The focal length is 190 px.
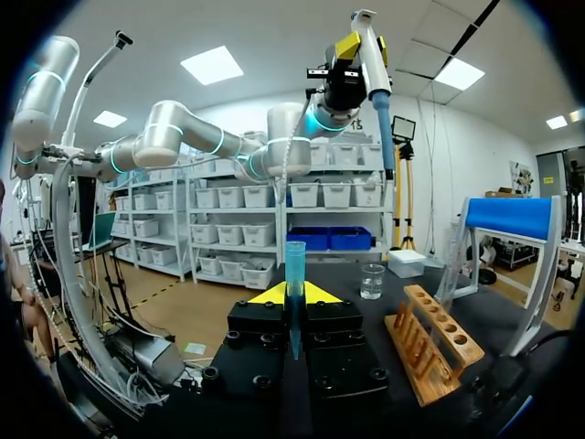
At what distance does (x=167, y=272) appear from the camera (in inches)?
87.19

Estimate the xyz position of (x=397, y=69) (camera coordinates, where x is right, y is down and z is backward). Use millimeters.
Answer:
(1226, -1761, -1614)

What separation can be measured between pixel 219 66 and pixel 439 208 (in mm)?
3378

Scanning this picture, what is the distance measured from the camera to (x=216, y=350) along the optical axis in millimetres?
1025

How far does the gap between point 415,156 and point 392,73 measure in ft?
3.860

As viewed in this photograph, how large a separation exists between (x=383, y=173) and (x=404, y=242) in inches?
33.62

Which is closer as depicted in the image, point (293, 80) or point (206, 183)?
point (293, 80)

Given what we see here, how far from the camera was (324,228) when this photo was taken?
2.399m

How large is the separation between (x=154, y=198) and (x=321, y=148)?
2.564 meters

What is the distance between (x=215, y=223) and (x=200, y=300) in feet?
3.768

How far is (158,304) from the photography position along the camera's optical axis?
4.859ft

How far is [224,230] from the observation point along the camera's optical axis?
6.786ft

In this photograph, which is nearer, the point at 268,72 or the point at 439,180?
the point at 268,72

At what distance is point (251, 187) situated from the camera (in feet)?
6.582

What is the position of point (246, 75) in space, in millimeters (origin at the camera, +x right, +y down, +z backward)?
(-636, -1751, -1931)

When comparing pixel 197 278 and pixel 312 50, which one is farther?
pixel 197 278

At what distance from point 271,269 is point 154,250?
1.908m

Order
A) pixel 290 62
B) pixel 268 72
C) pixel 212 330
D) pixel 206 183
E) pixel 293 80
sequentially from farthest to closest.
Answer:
1. pixel 206 183
2. pixel 293 80
3. pixel 268 72
4. pixel 290 62
5. pixel 212 330

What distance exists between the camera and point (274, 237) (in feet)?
7.331

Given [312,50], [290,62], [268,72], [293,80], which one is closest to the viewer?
[312,50]

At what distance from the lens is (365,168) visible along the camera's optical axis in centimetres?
180.8

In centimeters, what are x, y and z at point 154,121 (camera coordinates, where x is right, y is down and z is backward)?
(-38.0, -24.7, -36.6)

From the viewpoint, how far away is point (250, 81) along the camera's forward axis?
2093 mm
